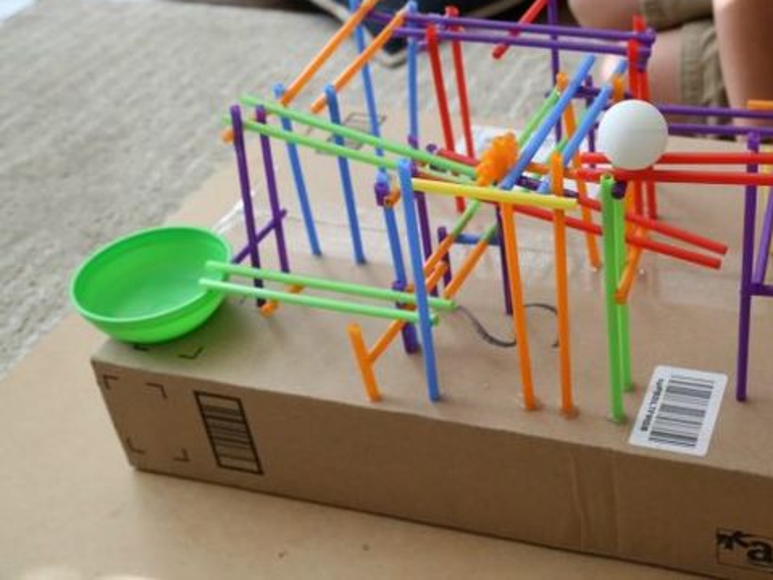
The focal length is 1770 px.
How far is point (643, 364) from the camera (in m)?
1.045
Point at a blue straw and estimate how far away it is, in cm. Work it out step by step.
Location: (418, 277)
Opposite edges: (402, 160), (434, 399)
Apparent size = sqrt((434 - 402)^2 + (399 - 160)^2) = 241 px
Physical size ≈ 13.4 cm
Distance from the camera = focal length * physical size / apparent size = 1770 * 13.4 / 241 = 98.4 cm
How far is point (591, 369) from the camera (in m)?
1.044
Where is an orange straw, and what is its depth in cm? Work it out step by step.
Location: (562, 290)
Opposite edges: (555, 151), (568, 412)
Apparent size = sqrt((568 - 555)^2 + (412 - 151)^2) = 261 px
Physical size ≈ 14.4 cm
Distance from the camera = focal length * physical size / apparent size = 1770 * 14.4 / 261 = 97.7 cm
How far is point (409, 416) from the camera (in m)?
1.019
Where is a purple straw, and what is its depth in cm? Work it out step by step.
Location: (747, 275)
Opposite edges: (741, 398), (754, 133)
Apparent size = sqrt((754 - 741)^2 + (398 - 133)^2) = 265 px
Physical size ≈ 14.7 cm
Distance from the camera = focal length * physical size / apparent size = 1770 * 14.7 / 265 = 98.2 cm
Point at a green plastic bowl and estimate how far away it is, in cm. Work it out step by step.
Location: (150, 283)
Opposite edges: (78, 309), (229, 256)
Apparent size = sqrt((229 - 78)^2 + (309 - 256)^2) = 160 px
Physical size ≈ 10.3 cm
Distance from the camera = focal length * physical size / apparent size = 1770 * 10.3 / 160 = 113.9 cm
